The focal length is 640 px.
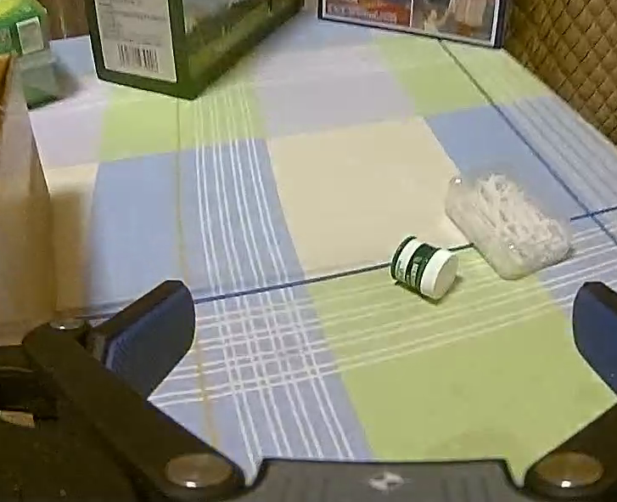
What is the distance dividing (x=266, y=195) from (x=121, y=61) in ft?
0.793

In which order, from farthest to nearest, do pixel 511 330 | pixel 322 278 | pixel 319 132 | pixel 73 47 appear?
1. pixel 73 47
2. pixel 319 132
3. pixel 322 278
4. pixel 511 330

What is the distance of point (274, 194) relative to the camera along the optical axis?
48.4 cm

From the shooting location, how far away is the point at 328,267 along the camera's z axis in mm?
425

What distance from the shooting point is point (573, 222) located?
0.447 m

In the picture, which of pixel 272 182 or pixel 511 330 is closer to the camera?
pixel 511 330

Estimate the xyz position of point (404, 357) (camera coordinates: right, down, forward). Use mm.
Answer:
(54, 63, 365)

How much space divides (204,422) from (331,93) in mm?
373

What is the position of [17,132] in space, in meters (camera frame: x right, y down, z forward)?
(-0.181, -0.065, 0.358)

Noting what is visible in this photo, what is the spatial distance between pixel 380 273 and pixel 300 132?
7.33 inches

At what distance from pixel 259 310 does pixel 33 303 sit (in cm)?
14.1

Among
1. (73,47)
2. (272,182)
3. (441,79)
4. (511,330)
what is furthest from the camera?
(73,47)

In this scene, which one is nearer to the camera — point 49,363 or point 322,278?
point 49,363

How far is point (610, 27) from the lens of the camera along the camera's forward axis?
808 mm

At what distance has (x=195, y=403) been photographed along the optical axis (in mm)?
342

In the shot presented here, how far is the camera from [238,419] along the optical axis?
33.6 cm

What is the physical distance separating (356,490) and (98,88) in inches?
24.61

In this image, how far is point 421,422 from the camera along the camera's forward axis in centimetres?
33.0

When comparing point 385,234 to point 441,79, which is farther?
point 441,79

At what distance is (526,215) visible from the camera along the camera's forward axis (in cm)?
41.9

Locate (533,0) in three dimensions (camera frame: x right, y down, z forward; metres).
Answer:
(0.298, -0.329, 0.758)

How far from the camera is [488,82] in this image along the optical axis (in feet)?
2.015

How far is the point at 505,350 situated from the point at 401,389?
69 mm
